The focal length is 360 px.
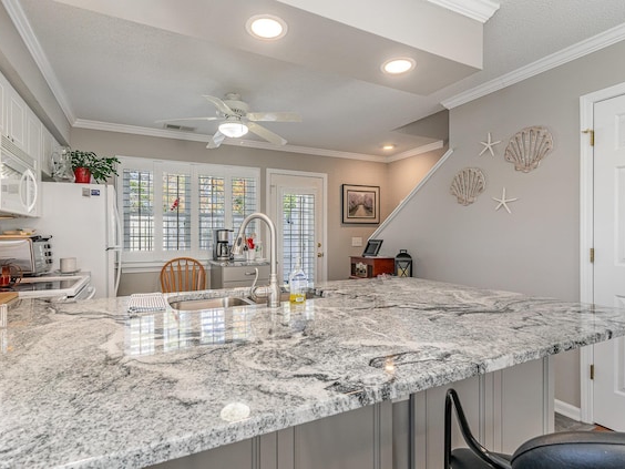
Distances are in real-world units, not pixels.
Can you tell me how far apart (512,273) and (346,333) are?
7.50 feet

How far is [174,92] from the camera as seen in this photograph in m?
3.03

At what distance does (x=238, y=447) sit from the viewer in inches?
34.1

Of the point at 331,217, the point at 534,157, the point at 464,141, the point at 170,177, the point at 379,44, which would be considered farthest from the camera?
the point at 331,217

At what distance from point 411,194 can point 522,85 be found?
4.44ft

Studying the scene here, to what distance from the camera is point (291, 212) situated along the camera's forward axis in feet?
16.4

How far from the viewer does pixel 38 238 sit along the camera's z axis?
8.56 feet

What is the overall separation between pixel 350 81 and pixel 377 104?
0.61 m

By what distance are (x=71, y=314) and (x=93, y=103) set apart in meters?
2.74

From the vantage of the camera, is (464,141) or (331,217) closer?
(464,141)

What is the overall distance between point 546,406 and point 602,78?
212 centimetres

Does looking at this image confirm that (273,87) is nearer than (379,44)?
No

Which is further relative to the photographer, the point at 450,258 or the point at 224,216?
the point at 224,216

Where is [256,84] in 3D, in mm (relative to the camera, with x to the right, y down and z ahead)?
(-460, -1225, 2895)

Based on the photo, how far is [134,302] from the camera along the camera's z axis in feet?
4.88

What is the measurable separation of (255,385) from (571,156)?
2707mm

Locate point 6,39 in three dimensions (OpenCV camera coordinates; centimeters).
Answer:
(-166, -106, 188)

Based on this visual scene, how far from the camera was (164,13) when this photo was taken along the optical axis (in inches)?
58.2

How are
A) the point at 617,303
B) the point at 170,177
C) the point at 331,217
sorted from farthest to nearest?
the point at 331,217 → the point at 170,177 → the point at 617,303

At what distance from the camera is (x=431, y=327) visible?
3.74 feet

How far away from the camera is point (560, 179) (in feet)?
8.28

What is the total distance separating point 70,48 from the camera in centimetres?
230

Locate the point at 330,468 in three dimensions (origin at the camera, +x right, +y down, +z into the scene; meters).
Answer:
(0.05, 0.65, 1.00)
